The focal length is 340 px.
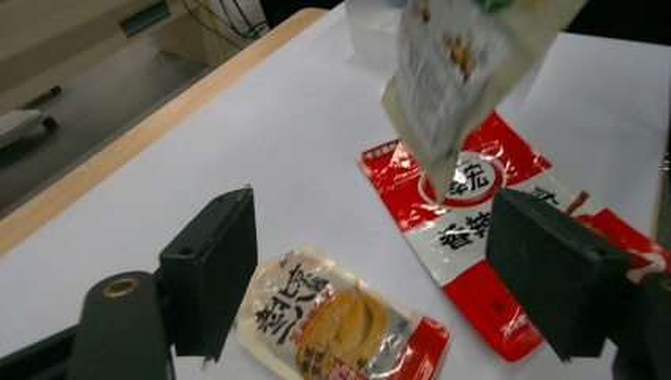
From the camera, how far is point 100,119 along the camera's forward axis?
5.084ft

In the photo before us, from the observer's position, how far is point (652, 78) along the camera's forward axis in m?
0.388

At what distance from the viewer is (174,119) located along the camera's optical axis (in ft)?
1.586

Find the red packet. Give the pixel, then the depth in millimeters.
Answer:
(473,230), 289 millimeters

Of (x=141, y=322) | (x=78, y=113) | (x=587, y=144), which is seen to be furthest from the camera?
(x=78, y=113)

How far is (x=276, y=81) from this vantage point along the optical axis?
1.577 ft

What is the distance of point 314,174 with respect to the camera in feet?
1.173

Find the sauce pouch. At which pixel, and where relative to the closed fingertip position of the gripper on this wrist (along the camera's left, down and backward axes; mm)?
(341, 325), offset (6, 87, -124)

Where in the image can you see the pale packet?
[450,72]

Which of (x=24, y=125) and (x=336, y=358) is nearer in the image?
(x=336, y=358)

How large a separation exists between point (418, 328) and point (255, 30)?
71.06 inches

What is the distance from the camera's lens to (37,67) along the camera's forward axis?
3.612 feet

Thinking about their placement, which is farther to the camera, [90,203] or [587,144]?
[90,203]

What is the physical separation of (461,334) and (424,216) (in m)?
0.103

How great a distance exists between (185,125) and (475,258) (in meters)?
0.374

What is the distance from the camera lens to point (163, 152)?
0.410 m

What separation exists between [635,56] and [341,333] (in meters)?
0.484

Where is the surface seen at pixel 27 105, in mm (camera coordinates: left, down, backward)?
(1518, -416, -1677)

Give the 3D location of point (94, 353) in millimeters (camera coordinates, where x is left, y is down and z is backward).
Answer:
(35, 24, -49)

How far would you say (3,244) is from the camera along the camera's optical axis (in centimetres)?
37.2
